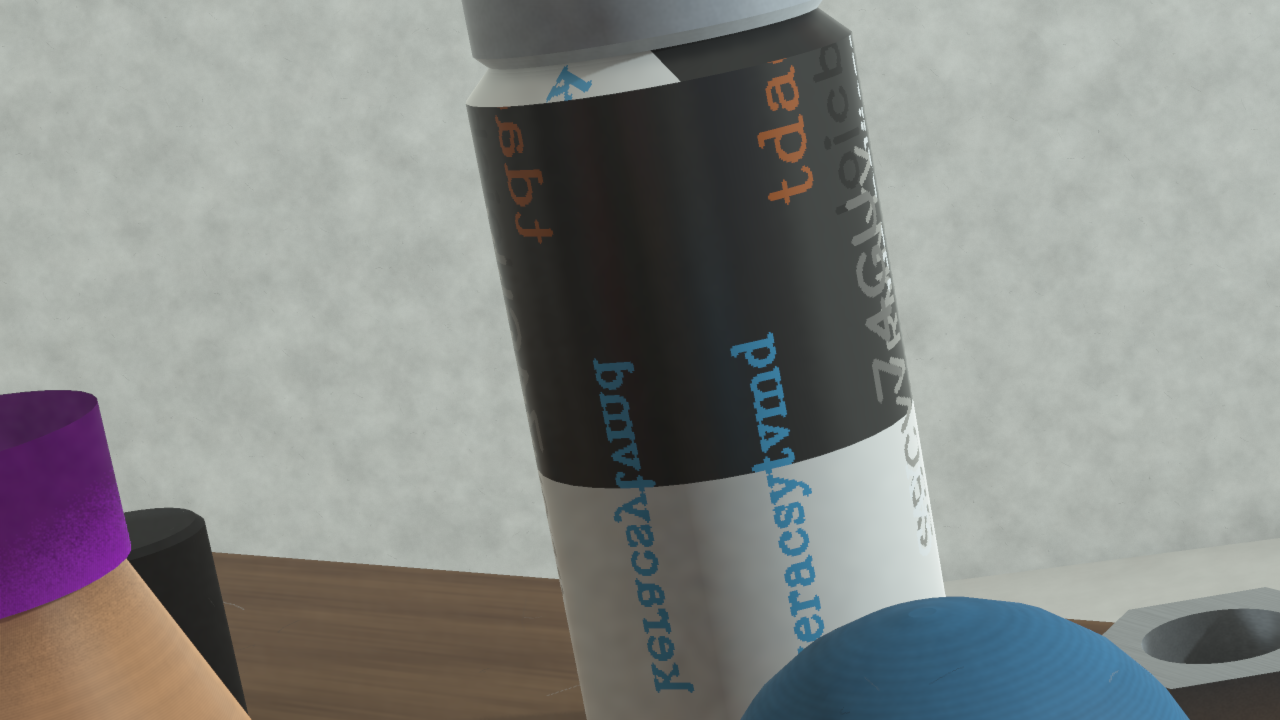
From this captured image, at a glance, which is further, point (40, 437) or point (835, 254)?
point (835, 254)

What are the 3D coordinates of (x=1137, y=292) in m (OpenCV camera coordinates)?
(0.644, -0.087, 3.343)

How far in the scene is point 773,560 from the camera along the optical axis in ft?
1.304

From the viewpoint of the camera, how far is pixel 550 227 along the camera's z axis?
15.52 inches

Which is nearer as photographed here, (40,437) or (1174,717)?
(40,437)

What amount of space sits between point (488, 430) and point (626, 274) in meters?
3.131

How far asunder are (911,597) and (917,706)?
157mm

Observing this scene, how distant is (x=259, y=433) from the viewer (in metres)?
3.560

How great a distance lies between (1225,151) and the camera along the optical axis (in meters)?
3.286

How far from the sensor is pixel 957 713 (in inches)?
9.99

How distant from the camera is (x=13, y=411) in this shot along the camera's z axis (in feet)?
0.724

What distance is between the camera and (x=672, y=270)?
1.273 feet

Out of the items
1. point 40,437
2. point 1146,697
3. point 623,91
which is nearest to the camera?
point 40,437

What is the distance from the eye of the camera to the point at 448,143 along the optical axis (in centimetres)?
342.9

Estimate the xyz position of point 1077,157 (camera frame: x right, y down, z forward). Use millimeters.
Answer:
(561, -260, 3315)

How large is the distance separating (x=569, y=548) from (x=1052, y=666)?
16.3cm

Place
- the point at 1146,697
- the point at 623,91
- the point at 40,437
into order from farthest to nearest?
the point at 623,91 > the point at 1146,697 > the point at 40,437

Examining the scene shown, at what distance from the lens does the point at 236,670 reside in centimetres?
49.2

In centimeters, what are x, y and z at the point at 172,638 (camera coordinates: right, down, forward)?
(-4.0, 2.4, 21.9)

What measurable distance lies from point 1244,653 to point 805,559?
73 millimetres

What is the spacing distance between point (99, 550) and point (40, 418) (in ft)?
0.041

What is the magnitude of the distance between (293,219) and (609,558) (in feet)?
10.237
